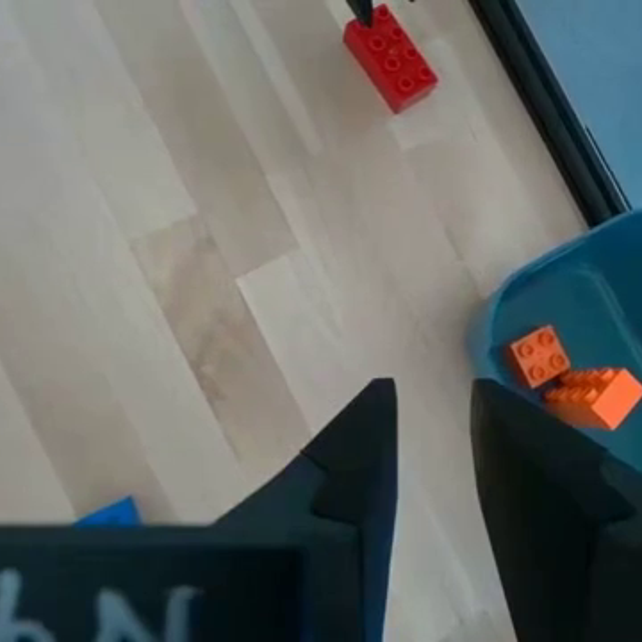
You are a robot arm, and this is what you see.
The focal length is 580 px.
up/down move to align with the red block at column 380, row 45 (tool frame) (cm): up by 9
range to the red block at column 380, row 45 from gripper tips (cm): 34
